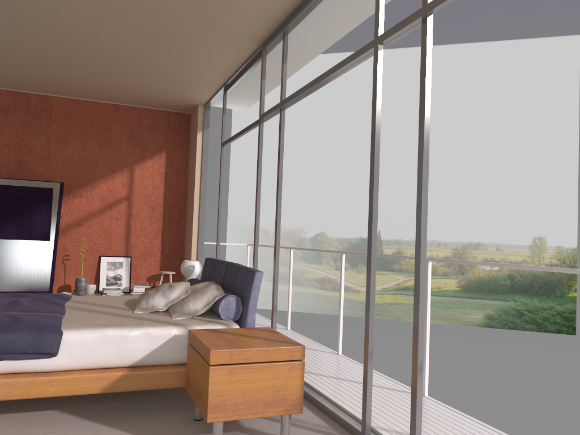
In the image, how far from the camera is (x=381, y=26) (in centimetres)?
304

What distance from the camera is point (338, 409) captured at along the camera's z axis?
335cm

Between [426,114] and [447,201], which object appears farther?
[447,201]

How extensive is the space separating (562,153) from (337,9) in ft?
66.9

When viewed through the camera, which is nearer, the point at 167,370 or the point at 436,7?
the point at 436,7

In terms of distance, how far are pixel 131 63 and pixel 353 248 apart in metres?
18.9

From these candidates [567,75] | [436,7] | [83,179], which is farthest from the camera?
[567,75]

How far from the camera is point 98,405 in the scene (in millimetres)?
3410

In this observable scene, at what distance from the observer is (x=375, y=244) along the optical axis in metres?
2.98

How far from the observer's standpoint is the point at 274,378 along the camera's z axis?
284cm

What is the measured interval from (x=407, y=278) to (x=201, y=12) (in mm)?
20054

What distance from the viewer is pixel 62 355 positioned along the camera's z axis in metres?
3.09

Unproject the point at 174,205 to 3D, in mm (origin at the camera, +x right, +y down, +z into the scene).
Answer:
(-1839, -193, 7976)

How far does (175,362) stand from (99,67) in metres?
4.16

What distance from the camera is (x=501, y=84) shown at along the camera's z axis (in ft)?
72.9

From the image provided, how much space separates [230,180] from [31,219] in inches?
755

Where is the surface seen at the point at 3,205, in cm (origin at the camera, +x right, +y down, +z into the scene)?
(-383, -16, 672)

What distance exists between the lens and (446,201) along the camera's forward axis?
22648 millimetres

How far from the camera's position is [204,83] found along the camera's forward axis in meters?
6.53

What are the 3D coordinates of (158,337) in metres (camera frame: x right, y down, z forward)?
(-0.86, 0.79, 3.31)

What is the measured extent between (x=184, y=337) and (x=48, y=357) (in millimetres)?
826

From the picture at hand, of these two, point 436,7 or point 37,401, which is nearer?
point 436,7

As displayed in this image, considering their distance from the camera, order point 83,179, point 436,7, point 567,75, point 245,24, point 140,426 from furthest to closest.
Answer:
point 567,75
point 83,179
point 245,24
point 140,426
point 436,7
